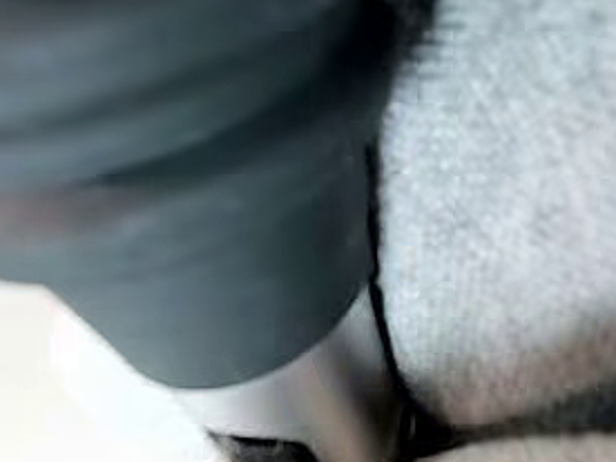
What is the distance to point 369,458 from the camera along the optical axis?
0.090 metres

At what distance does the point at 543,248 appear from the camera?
64 millimetres

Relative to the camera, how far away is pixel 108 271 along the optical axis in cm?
6.9

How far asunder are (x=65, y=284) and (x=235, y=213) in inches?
0.70

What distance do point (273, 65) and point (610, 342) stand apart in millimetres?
40

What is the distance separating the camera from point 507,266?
0.221 feet

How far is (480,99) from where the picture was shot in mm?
65

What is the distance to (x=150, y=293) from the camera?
0.072 metres

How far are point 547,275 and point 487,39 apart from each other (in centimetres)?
2.4

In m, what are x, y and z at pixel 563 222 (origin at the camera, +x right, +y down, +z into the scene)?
(0.025, -0.001, 0.062)

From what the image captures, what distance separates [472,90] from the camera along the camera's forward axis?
0.065 meters

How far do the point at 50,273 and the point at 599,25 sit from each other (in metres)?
0.055

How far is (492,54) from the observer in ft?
0.207

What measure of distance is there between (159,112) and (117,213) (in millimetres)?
13

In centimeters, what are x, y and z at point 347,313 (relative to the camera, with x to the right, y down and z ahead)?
(0.5, 0.9, 8.0)

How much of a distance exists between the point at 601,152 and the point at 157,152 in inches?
1.55

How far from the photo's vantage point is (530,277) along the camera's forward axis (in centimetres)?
6.6

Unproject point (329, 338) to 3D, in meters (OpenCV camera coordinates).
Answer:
(0.003, 0.012, 0.081)
